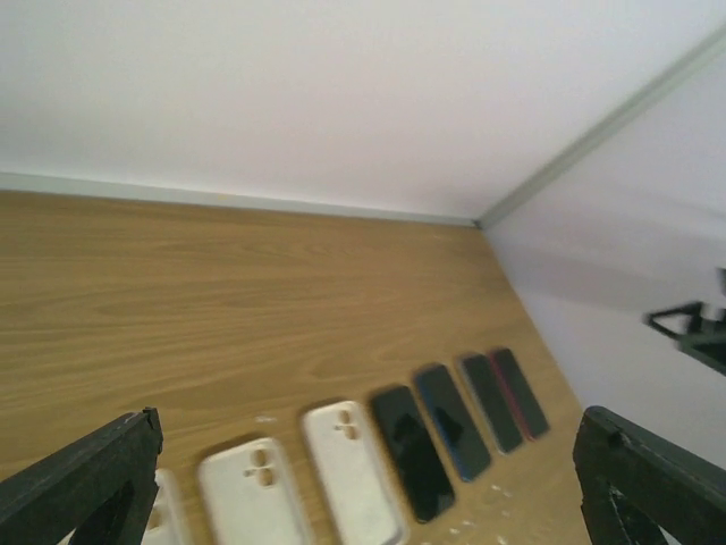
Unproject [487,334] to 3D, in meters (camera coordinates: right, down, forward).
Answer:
(0.215, 0.097, 0.760)

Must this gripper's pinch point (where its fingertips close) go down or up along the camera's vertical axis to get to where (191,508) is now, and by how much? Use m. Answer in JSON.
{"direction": "down", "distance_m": 0.152}

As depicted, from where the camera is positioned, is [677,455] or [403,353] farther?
[403,353]

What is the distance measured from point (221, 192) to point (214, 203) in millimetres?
30

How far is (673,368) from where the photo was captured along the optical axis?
77.5cm

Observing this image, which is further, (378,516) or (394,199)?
(394,199)

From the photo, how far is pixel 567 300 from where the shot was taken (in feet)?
2.937

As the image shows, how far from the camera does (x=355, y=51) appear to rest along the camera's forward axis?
459mm

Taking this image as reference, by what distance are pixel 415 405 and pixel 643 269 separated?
538mm

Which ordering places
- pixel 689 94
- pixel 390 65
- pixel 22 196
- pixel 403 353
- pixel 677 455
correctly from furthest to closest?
pixel 689 94 > pixel 403 353 > pixel 390 65 > pixel 22 196 > pixel 677 455

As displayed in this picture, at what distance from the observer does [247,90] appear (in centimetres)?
45.0

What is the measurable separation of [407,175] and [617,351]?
0.522 metres

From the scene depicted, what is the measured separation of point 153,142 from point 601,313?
0.813m

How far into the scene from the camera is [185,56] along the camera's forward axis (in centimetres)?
39.0

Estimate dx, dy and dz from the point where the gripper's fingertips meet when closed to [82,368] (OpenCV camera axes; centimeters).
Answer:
(-22.9, 4.0, 26.6)

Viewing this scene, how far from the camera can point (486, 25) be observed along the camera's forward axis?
19.58 inches

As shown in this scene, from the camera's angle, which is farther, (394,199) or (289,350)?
(394,199)

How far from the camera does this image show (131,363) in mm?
386

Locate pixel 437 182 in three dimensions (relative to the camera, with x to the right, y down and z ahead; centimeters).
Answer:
(13.3, -16.7, 78.3)

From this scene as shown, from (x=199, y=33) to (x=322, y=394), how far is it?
368 mm

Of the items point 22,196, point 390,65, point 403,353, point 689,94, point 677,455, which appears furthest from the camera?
point 689,94

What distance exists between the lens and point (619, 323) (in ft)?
2.723

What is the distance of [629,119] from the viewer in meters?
0.803

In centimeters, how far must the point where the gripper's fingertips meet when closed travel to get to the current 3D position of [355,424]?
41.6

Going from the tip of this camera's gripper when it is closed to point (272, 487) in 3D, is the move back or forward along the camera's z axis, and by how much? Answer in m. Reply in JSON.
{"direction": "forward", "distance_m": 0.305}

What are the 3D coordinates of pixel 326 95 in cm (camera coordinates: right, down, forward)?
(-4.0, -20.4, 49.9)

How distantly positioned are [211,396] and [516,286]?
741 millimetres
